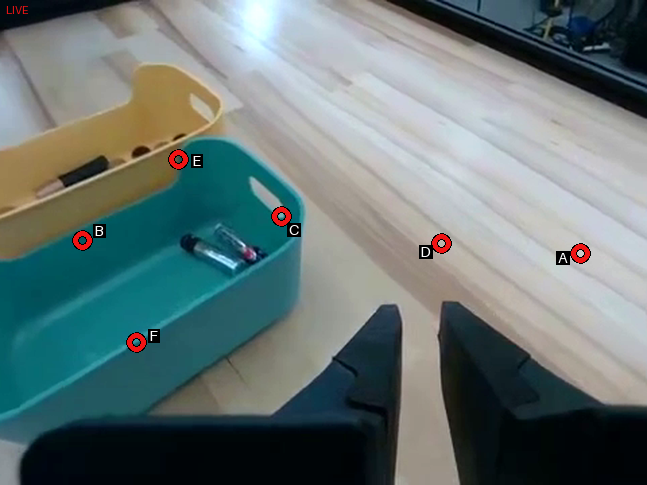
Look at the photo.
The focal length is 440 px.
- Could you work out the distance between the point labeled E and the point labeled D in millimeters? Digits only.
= 159
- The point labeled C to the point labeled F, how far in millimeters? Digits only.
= 112
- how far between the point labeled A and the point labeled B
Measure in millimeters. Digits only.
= 280
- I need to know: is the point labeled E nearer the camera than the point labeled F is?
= no
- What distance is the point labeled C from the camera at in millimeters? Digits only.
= 256
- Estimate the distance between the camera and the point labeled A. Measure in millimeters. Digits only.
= 253
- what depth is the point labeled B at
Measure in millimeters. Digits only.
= 244
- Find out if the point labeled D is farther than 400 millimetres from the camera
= no
